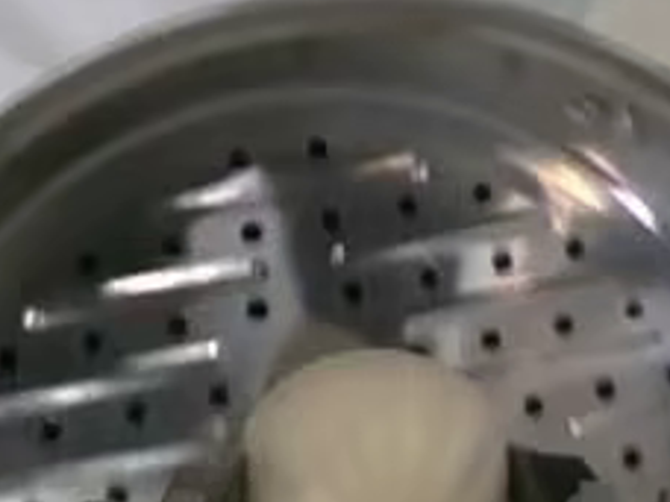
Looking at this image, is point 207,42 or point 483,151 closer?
point 207,42

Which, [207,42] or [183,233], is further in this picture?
[183,233]

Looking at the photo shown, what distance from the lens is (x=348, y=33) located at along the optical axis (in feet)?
0.887

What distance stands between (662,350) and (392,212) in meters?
0.096

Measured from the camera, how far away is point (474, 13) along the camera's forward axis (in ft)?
0.863

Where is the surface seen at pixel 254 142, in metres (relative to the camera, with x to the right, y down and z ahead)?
(-0.024, -0.033, 0.294)

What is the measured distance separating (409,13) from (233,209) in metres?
0.080

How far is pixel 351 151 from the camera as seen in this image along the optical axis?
0.300 metres

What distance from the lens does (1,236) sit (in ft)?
0.909

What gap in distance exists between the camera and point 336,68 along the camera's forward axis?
282 millimetres

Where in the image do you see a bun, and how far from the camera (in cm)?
(380, 462), 22.3 cm

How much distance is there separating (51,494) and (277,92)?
5.35 inches

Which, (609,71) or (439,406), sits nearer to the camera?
(439,406)

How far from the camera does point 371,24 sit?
0.268 m

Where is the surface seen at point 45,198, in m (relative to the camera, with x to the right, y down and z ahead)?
(-0.084, -0.015, 0.282)

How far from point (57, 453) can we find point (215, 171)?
0.314ft

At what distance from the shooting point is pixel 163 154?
28.8 centimetres

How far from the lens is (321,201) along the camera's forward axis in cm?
30.0
